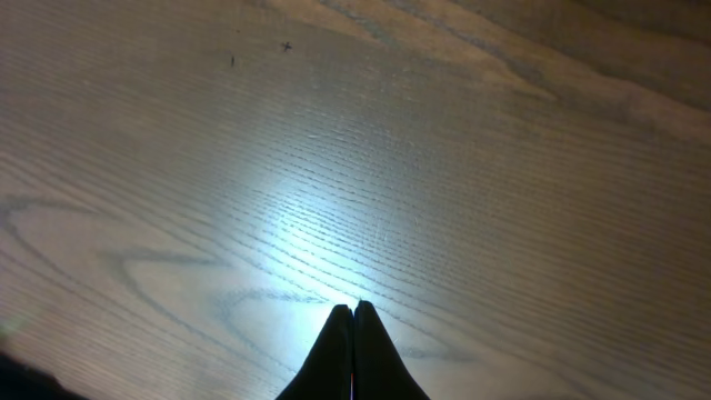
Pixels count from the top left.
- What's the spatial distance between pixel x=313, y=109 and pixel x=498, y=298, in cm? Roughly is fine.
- 18 cm
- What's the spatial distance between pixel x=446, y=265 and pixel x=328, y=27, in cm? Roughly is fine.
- 17 cm
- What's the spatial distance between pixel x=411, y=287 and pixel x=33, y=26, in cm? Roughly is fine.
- 32 cm
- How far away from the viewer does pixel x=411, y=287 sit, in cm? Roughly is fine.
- 25 cm
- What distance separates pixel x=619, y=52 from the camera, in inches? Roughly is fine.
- 8 in
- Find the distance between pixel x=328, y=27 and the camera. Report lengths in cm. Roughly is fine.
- 22 cm
